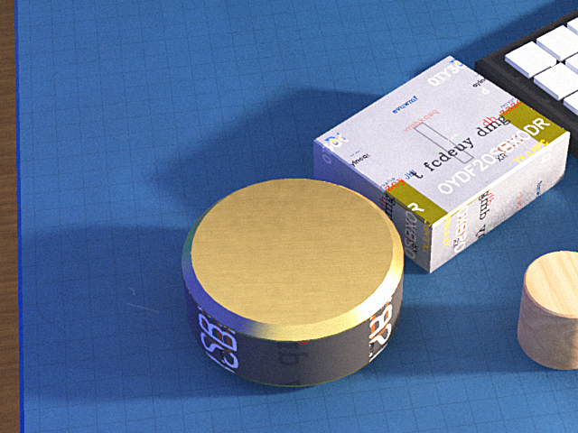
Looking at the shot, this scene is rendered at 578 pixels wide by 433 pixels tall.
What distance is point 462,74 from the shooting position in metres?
0.66

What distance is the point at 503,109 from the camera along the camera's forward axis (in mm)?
640

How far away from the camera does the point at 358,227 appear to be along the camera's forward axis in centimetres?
58.3

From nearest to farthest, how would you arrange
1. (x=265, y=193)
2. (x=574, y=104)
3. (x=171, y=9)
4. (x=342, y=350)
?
(x=342, y=350) → (x=265, y=193) → (x=574, y=104) → (x=171, y=9)

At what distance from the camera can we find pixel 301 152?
66.5 cm

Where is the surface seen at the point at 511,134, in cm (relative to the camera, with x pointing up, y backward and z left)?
(3.4, -62.8, -9.2)

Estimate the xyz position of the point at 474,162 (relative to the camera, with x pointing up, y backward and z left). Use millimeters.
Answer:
(22, -617, -76)

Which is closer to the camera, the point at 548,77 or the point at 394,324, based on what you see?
the point at 394,324

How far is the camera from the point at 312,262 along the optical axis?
57.1 cm

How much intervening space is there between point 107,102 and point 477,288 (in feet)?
0.65

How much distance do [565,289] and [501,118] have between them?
0.331ft

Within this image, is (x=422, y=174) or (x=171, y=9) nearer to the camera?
(x=422, y=174)

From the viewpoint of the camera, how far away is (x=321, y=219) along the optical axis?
58.7 centimetres

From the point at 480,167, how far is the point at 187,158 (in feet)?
0.43

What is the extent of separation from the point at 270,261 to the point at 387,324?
0.166 ft

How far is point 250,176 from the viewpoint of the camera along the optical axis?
2.151ft

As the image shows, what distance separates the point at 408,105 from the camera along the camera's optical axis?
64.3 centimetres

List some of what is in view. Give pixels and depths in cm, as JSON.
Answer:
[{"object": "can", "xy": [293, 281], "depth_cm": 56.4}]
